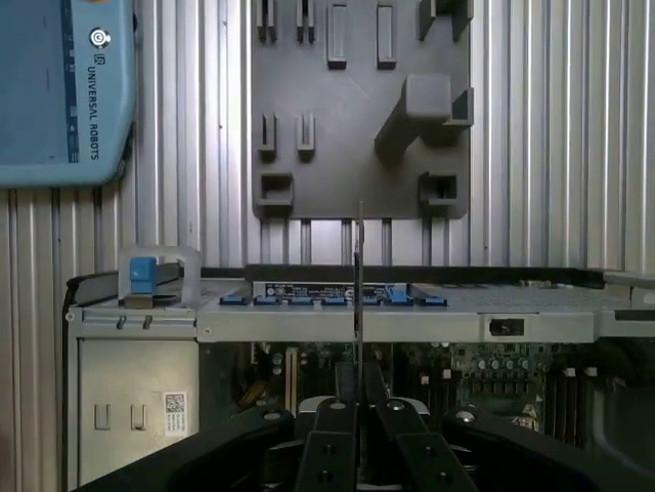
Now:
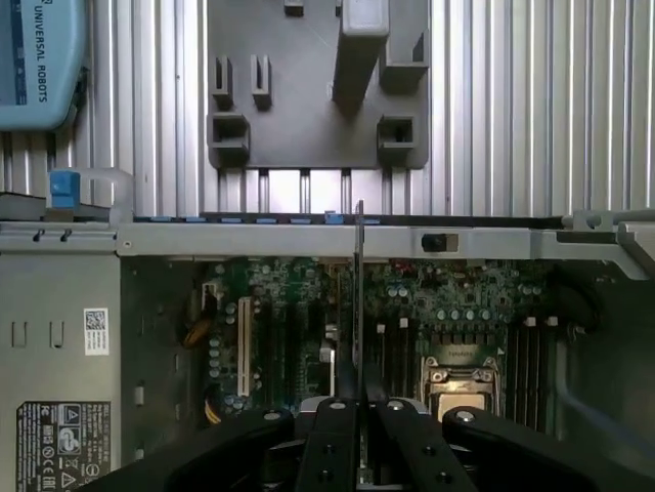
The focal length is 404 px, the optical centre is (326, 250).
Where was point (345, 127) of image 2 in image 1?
[387, 180]
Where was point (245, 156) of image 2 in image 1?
[289, 209]
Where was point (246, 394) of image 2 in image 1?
hidden
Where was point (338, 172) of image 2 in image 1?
[378, 221]
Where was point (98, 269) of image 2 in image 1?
[178, 353]
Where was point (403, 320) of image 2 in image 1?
[446, 371]
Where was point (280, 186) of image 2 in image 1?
[322, 234]
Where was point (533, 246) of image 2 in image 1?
[595, 327]
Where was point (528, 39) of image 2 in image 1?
[565, 90]
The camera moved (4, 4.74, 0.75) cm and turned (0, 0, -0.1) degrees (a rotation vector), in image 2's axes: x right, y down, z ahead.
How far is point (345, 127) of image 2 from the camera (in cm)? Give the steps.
In image 1: (387, 180)
Lens distortion: small
Corrected for the turn = (387, 180) rotated by (0, 0, 0.1) degrees = (387, 180)
Parallax in y = 180 − 127 = 53 px
Pixels from centre = 180 − 250 = -70 px
Depth = (focal length × move down − pixels from centre × move ahead) / parallax = (404 × 4.74 − (-70) × 0.75) / 53 = (1914.96 − (-52.5)) / 53 = 1967.46 / 53 = 37.1 cm
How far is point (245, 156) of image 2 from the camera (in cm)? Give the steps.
In image 1: (289, 209)
Lens distortion: small
Corrected for the turn = (289, 209) rotated by (0, 0, 0.1) degrees = (289, 209)
Parallax in y = 209 − 156 = 53 px
Pixels from centre = 209 − 250 = -41 px
Depth = (focal length × move down − pixels from centre × move ahead) / parallax = (404 × 4.74 − (-41) × 0.75) / 53 = (1914.96 − (-30.75)) / 53 = 1945.71 / 53 = 36.7 cm
